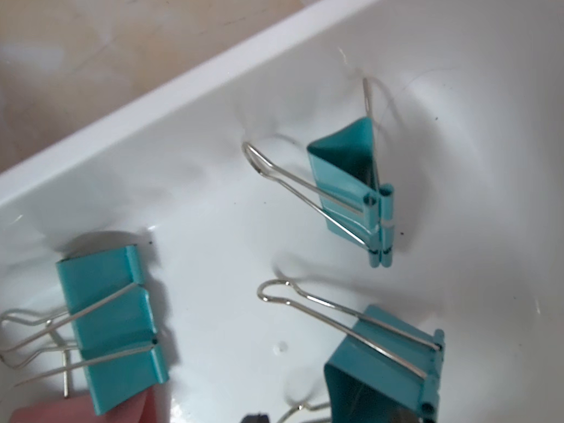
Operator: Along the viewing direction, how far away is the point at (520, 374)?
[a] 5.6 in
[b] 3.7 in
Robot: a
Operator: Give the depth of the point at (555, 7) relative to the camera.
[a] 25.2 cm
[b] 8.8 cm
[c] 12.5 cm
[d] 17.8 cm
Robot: b
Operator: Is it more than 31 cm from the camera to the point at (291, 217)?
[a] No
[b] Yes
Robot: a
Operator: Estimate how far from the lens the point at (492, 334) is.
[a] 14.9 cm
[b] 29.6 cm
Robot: a
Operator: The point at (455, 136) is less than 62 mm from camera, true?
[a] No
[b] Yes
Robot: a
